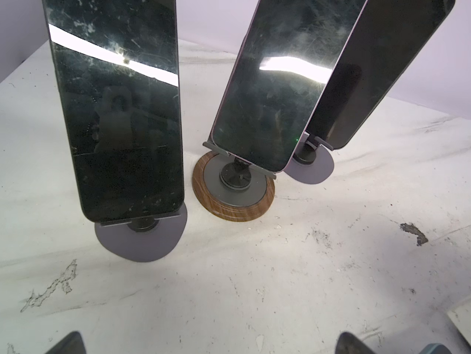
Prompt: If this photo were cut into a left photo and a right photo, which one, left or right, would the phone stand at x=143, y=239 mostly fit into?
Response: left

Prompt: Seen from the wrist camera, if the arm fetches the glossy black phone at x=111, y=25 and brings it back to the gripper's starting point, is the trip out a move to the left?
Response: yes

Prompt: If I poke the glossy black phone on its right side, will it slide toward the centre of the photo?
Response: no

